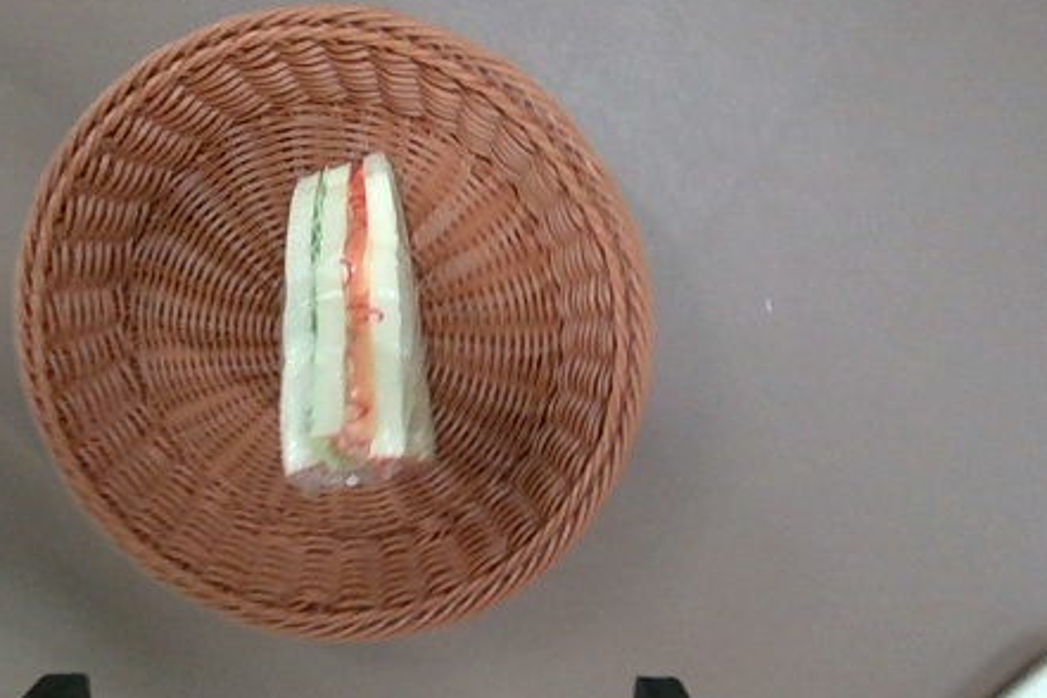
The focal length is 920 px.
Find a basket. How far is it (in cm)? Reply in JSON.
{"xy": [148, 288], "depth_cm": 46.2}
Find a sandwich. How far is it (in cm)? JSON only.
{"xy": [357, 326], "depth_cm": 37.0}
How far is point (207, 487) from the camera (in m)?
0.483
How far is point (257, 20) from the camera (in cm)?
38.3
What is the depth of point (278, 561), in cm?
47.3
